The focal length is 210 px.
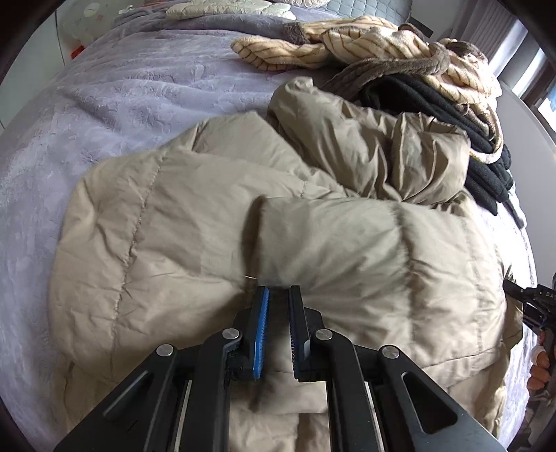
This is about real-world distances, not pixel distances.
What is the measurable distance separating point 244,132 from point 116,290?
142 millimetres

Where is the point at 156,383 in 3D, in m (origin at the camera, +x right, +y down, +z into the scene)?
(-0.038, 0.045, 0.047)

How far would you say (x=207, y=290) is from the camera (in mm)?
107

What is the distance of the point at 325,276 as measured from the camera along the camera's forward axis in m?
0.11

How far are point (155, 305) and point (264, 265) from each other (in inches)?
2.55

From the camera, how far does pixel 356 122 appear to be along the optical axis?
0.550 feet

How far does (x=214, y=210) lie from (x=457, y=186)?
0.774ft

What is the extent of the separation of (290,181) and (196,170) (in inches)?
2.46

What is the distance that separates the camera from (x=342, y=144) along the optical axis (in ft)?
0.50

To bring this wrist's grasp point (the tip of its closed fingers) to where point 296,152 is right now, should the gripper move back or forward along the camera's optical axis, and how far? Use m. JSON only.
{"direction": "forward", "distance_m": 0.031}

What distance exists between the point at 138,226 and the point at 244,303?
0.08 metres

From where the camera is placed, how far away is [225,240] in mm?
115

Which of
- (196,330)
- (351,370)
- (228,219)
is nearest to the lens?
(351,370)

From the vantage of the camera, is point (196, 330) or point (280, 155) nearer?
point (196, 330)

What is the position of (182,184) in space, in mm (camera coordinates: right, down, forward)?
(-59, -32, 118)

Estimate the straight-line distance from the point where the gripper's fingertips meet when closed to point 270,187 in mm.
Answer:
67

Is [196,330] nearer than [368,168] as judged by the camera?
Yes

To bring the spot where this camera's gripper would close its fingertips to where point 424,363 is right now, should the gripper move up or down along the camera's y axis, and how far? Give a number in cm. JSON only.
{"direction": "down", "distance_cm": 4.5}

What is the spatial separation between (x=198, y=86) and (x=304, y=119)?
21.7 centimetres

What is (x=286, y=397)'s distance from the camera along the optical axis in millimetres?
90

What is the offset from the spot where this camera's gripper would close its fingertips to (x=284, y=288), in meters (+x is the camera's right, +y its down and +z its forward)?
(0.002, -0.008, -0.020)

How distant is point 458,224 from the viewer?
149mm

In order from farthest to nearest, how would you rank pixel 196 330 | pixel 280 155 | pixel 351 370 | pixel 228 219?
pixel 280 155, pixel 228 219, pixel 196 330, pixel 351 370

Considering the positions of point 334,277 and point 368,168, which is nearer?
point 334,277

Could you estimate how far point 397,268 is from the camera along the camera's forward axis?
0.12 meters

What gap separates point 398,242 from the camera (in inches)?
4.80

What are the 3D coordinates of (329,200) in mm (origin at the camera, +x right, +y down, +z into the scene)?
(31, -23, 132)
